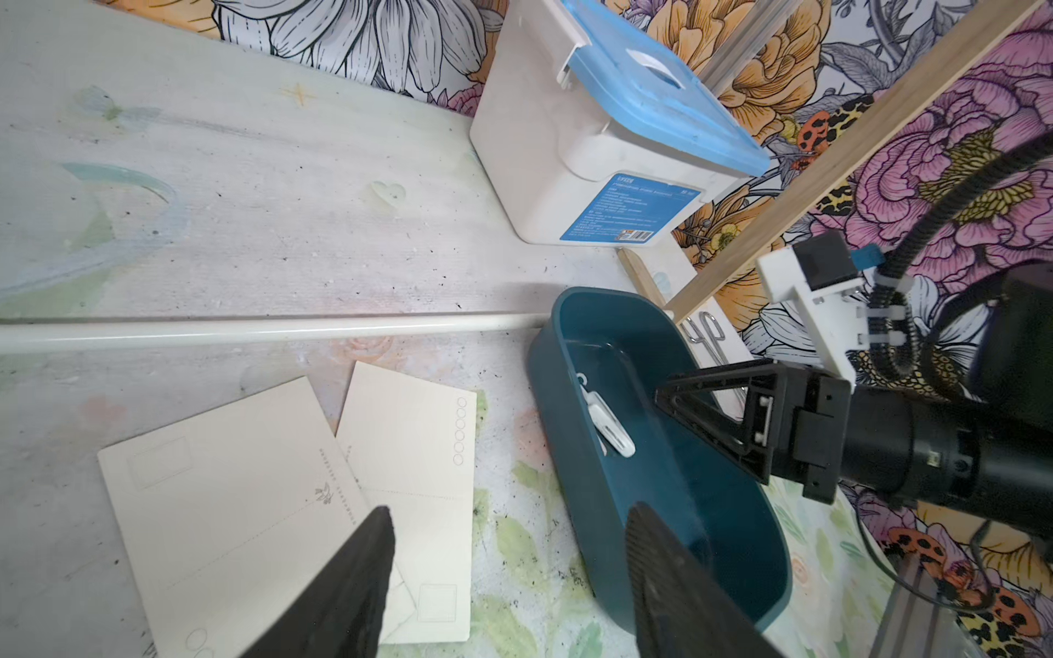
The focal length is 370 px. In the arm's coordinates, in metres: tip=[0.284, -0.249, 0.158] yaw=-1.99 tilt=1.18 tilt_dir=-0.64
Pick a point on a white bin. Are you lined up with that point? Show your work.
White bin: pixel (609, 145)
Going straight down, the gripper lands at: (381, 578)
Error right in the picture ≈ 0.104 m
Error up in the picture ≈ 0.296 m
Picture right, in the arm's axes = (cos(yaw), sin(yaw)) = (cos(-1.99), sin(-1.99)) = (-0.407, -0.913)
Picture up, in the arm's axes = (-sin(yaw), cos(yaw)) = (0.913, -0.407)
Move = error right × picture right + error up × picture up = 0.104 × (-0.407, -0.913) + 0.296 × (0.913, -0.407) = (0.228, -0.215) m
Goal = tip + move = (0.284, -0.249) + (0.228, -0.215) = (0.512, -0.464) m
Length of the move = √(0.228² + (-0.215)²) = 0.313 m
Lined up (within 0.02 m)? 0.313 ≥ 0.02, so no
